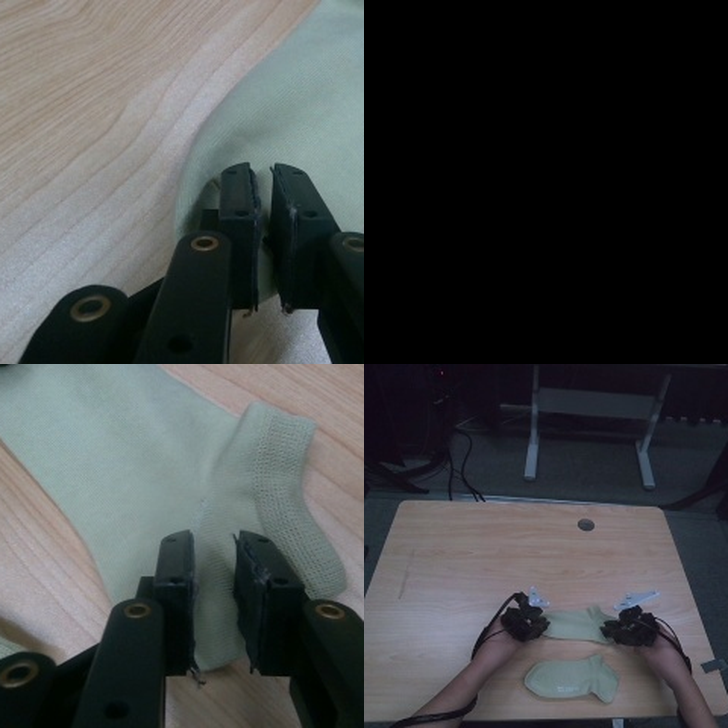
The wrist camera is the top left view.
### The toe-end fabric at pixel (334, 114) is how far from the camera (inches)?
about 4.2 inches

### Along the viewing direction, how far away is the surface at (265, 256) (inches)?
about 3.5 inches

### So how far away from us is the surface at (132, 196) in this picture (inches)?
about 4.6 inches

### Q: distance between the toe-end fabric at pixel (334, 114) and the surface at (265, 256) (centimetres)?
about 5.5 centimetres

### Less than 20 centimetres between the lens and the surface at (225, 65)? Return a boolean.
true

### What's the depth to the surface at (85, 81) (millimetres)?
about 134 millimetres

